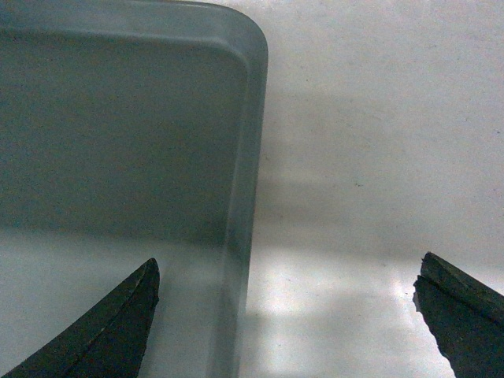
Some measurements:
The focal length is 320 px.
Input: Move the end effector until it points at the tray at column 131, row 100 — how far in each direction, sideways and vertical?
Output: Left 6.9 centimeters, then up 3.5 centimeters
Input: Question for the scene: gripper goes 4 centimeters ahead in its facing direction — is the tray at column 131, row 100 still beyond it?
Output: Yes
